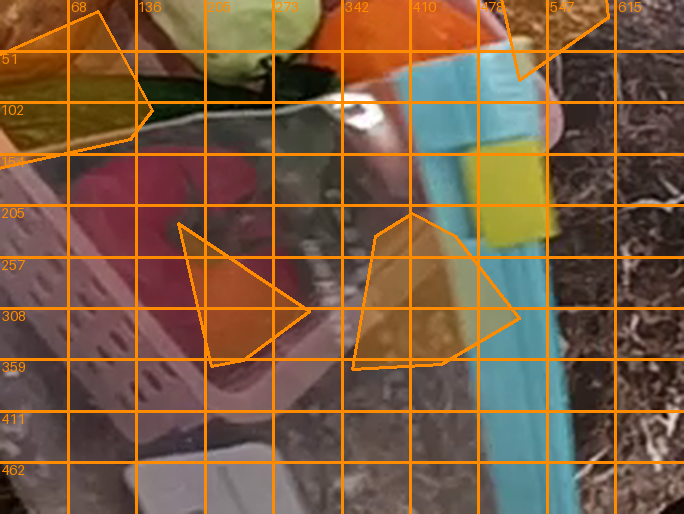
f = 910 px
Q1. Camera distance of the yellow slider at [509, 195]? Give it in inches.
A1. 4.5

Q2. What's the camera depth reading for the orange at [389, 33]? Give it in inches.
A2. 12.6

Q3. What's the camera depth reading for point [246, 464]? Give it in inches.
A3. 5.9

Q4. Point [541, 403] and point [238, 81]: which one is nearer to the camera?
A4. point [541, 403]

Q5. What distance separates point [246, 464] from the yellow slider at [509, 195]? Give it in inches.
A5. 2.6

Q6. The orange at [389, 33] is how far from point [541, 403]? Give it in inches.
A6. 8.4

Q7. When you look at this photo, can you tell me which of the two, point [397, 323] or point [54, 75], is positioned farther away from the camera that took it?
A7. point [54, 75]

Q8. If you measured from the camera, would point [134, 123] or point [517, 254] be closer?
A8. point [517, 254]

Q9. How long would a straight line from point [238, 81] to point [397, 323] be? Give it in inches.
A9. 8.5

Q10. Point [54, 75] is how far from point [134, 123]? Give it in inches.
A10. 1.5

